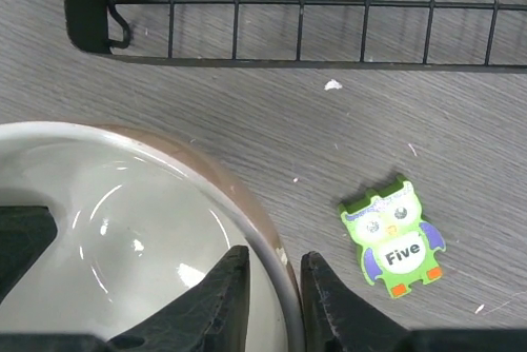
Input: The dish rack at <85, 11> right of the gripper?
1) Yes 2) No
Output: 2
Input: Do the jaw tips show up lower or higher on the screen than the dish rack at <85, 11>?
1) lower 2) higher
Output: 1
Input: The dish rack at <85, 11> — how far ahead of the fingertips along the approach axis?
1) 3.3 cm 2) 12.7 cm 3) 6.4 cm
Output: 2
